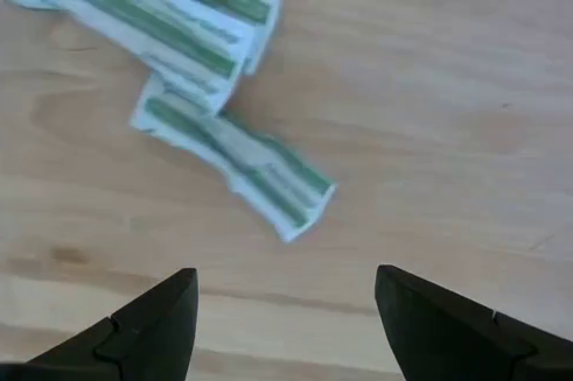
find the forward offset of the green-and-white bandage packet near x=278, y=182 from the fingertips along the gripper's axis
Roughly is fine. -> Around 6 centimetres.
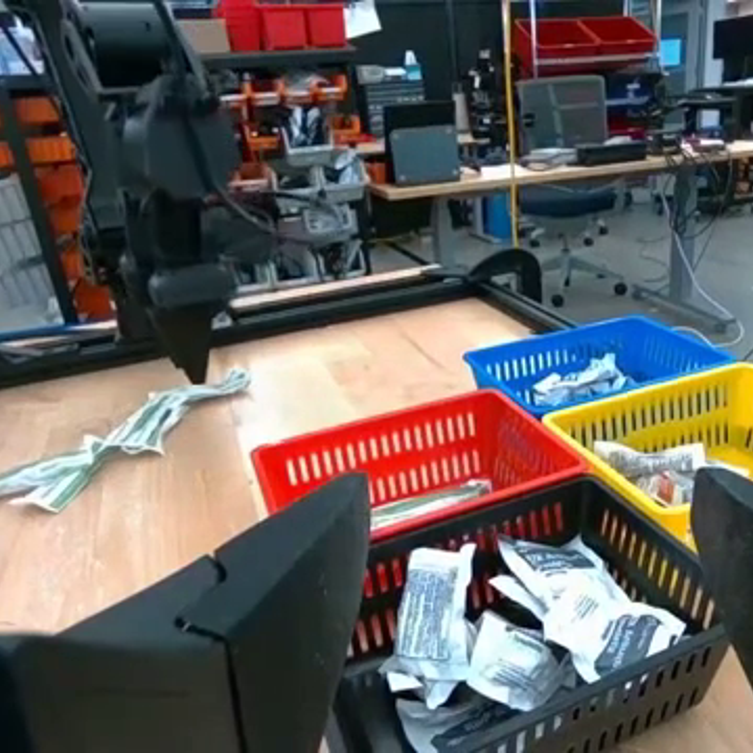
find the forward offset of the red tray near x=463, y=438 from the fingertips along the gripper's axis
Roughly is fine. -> Around 29 centimetres.
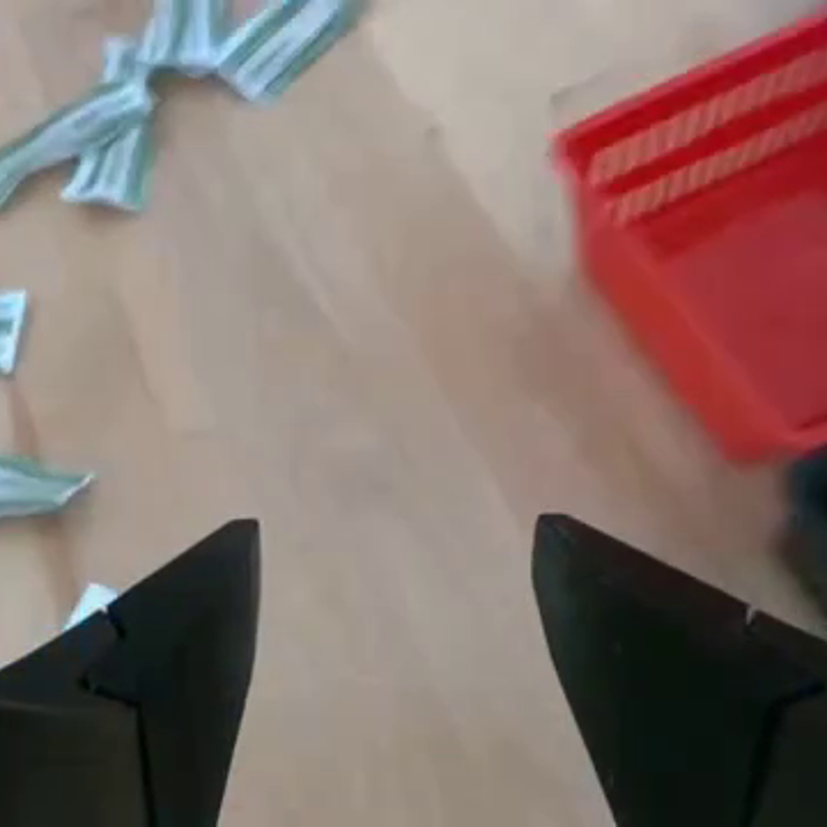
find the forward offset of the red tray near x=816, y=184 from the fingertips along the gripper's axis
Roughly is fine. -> Around 18 centimetres.
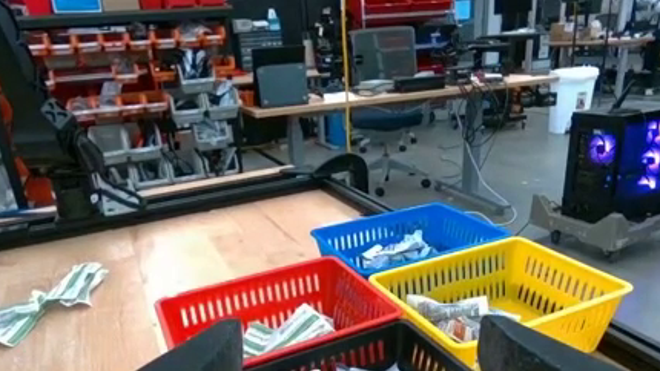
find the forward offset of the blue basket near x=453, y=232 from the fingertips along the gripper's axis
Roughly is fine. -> Around 38 centimetres.
